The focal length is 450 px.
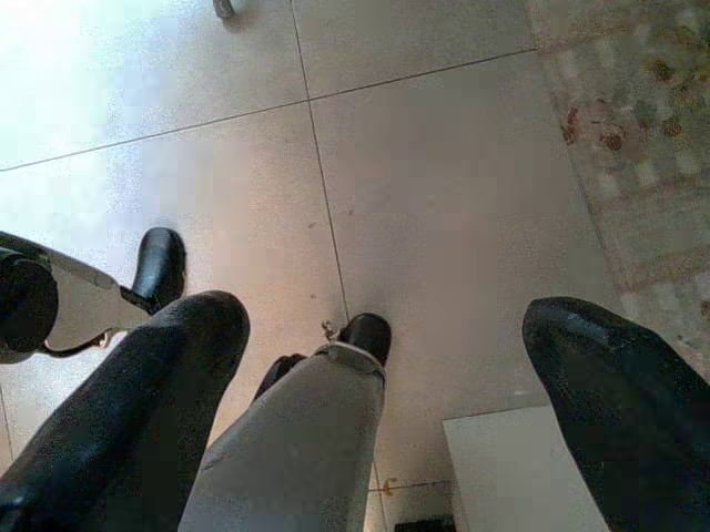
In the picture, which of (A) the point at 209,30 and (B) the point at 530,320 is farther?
(A) the point at 209,30

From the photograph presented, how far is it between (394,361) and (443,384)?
2.88 inches

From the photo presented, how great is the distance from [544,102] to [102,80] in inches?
25.54

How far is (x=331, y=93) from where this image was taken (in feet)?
2.104

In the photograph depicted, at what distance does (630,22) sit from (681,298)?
376 mm

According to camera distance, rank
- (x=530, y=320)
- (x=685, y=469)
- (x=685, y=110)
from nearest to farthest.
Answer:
(x=685, y=469)
(x=530, y=320)
(x=685, y=110)

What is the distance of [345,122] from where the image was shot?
63.8 cm

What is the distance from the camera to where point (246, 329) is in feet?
0.351

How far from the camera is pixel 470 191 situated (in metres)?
0.619

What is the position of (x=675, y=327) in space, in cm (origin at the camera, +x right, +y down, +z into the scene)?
(42.0, 8.7, 58.9)

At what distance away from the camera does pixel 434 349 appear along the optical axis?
2.035ft

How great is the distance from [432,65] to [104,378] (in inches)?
25.57

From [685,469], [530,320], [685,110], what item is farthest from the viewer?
[685,110]

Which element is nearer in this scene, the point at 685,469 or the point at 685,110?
the point at 685,469

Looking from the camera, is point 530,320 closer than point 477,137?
Yes

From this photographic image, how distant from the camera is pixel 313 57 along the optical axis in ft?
2.115

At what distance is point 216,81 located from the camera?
0.659m

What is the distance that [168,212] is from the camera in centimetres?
66.2

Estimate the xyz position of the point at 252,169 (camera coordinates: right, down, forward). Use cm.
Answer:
(-15.1, -13.4, 65.1)

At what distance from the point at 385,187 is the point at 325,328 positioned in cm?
21.5

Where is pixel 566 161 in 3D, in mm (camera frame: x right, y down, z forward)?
(286, -136, 610)

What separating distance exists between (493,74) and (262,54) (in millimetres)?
331

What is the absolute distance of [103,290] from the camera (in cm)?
43.1
